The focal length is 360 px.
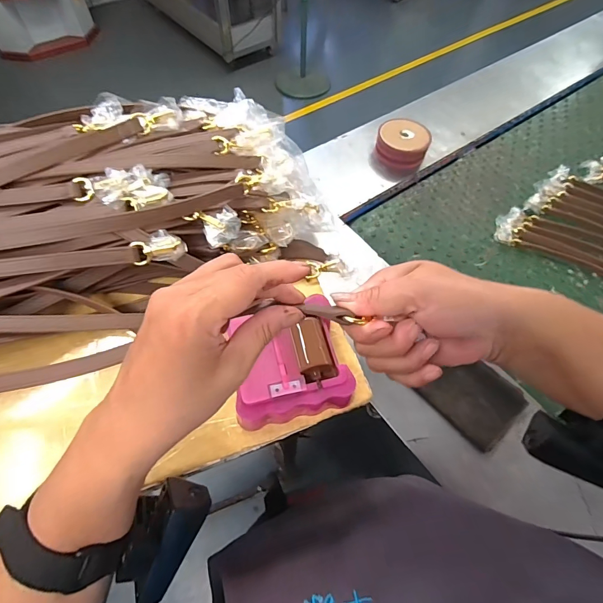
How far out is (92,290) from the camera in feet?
1.243

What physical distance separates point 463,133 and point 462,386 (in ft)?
2.235

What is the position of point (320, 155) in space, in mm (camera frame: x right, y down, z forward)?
(45, -351, 852)

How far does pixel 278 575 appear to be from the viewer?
0.243 meters

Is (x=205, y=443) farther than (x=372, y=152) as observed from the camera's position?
No

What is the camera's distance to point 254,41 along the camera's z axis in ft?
7.759

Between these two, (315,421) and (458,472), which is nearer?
(315,421)

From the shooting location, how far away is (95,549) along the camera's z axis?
21.2cm

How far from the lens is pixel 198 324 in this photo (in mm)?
185

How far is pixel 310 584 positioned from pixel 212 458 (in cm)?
13.0

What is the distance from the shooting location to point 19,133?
373 mm

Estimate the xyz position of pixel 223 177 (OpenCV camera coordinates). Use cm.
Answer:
(-8.3, -13.3, 38.1)

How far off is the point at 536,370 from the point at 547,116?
1.073 meters

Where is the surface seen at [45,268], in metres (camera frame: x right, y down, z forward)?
(-0.238, -0.032, 0.335)

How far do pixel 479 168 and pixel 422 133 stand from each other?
0.584 ft

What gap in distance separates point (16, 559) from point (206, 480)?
3.501 feet

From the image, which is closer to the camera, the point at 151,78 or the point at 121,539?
the point at 121,539

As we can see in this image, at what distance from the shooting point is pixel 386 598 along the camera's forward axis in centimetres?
21.6

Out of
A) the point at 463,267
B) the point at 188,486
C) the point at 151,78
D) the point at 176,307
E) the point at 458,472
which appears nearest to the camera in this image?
the point at 176,307

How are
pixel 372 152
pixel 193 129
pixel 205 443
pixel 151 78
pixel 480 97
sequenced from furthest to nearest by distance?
pixel 151 78
pixel 480 97
pixel 372 152
pixel 193 129
pixel 205 443

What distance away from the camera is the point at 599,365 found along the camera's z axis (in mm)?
231

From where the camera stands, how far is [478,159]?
2.943ft

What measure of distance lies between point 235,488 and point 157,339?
3.867 feet
